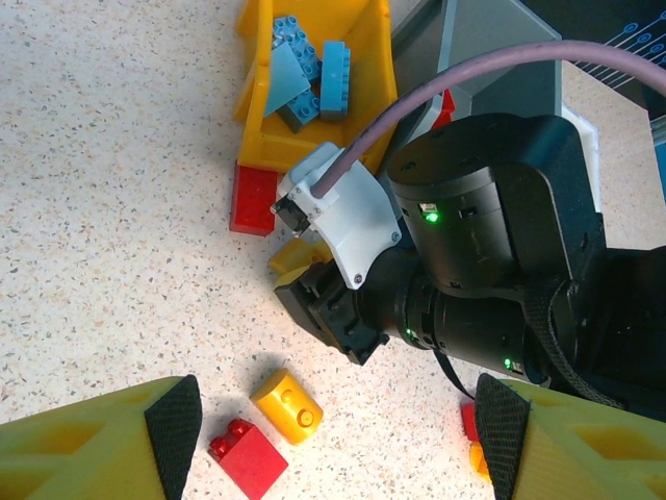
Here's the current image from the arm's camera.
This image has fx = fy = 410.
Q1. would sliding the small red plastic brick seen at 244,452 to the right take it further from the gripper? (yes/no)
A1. no

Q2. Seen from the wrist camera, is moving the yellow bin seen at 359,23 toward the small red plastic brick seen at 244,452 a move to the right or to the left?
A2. left

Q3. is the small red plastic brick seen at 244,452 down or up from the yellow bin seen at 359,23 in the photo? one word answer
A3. down

